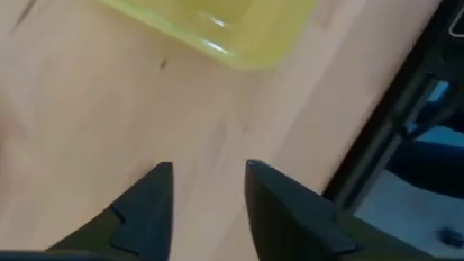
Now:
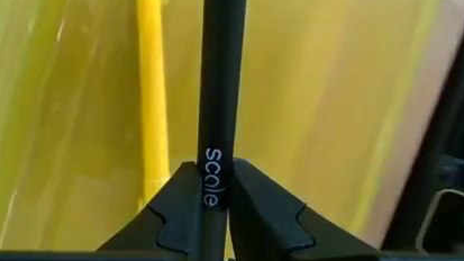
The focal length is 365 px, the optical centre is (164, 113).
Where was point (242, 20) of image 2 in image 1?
out of view
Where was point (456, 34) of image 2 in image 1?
out of view
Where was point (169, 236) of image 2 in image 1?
on the gripper
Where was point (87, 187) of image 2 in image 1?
out of view
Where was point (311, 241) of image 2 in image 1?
on the gripper
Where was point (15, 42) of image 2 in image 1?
out of view
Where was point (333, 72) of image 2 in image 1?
out of view
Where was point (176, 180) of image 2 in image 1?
on the gripper
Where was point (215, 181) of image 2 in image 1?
on the gripper
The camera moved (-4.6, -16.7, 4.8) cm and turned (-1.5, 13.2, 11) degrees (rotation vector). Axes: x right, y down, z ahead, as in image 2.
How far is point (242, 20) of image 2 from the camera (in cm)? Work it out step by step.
In image 1: out of view, so can't triangulate
Estimated depth ≈ 8.9 cm
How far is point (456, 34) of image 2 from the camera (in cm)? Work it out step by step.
In image 1: out of view, so can't triangulate
Estimated depth ≈ 22.0 cm
